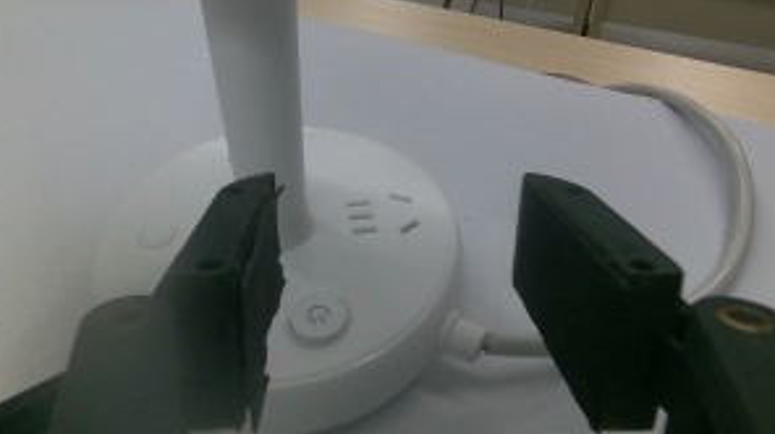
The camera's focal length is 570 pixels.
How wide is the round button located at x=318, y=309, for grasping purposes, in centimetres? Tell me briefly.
The width of the round button located at x=318, y=309 is 1.5 centimetres.
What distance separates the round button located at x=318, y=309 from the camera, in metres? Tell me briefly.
The round button located at x=318, y=309 sits 0.152 metres from the camera.
